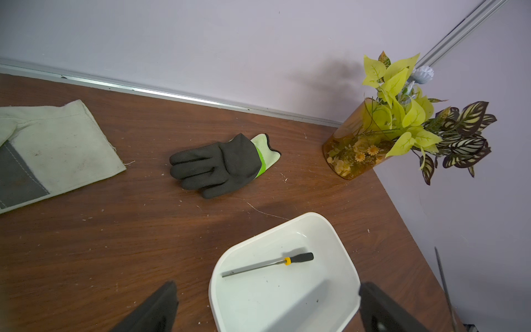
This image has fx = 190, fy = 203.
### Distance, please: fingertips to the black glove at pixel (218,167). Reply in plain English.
From the fingertips, the distance to the black glove at pixel (218,167) comes to 10.9 in.

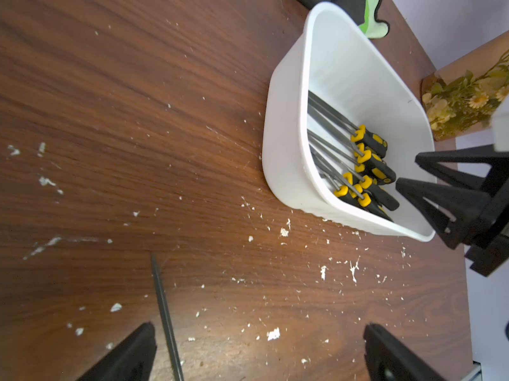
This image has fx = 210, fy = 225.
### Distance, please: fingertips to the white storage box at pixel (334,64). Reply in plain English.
From the fingertips, the distance to the white storage box at pixel (334,64) comes to 9.5 in.

